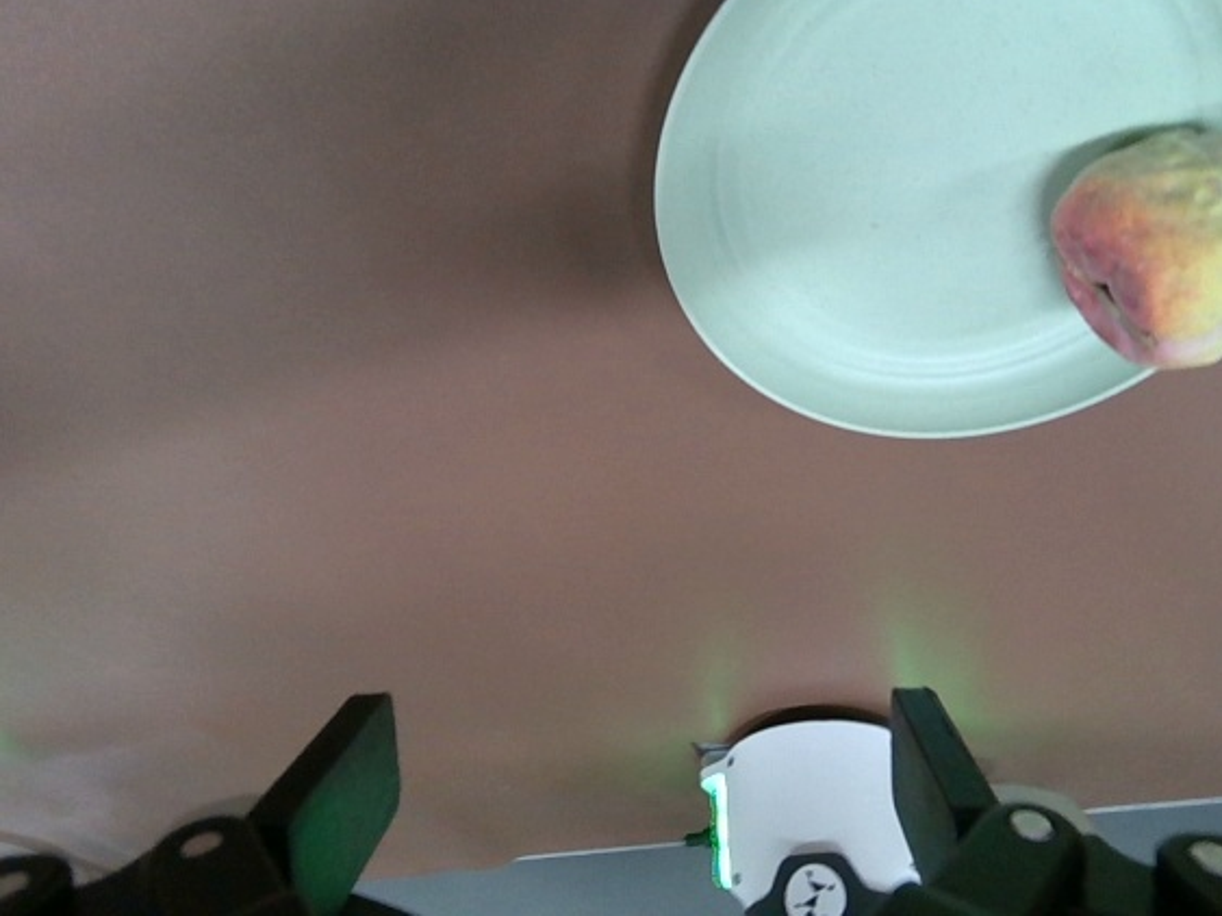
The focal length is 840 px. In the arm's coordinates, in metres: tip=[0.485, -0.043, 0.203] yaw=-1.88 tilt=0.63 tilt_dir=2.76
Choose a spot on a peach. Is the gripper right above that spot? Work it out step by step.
Peach: pixel (1179, 246)
Going straight down, the gripper lands at: (688, 212)
Gap right in the image ~ 0.153 m
Gap up in the image ~ 0.015 m, after correcting for the viewing angle (in raw pixels, the point is below the landing spot)
Image right, in the arm's axes = (cos(yaw), sin(yaw)) = (cos(-1.88), sin(-1.88)) = (-0.304, -0.953)
Image up, in the arm's axes = (-sin(yaw), cos(yaw)) = (0.953, -0.304)
Move = gap right * image right + gap up * image up = 0.153 * (-0.304, -0.953) + 0.015 * (0.953, -0.304) = (-0.032, -0.150) m
Goal = tip + move = (0.485, -0.043) + (-0.032, -0.150) = (0.453, -0.193) m
Length of the move = sqrt((-0.032)**2 + (-0.150)**2) = 0.153 m
Lined up (within 0.02 m)? 0.153 >= 0.02, so no
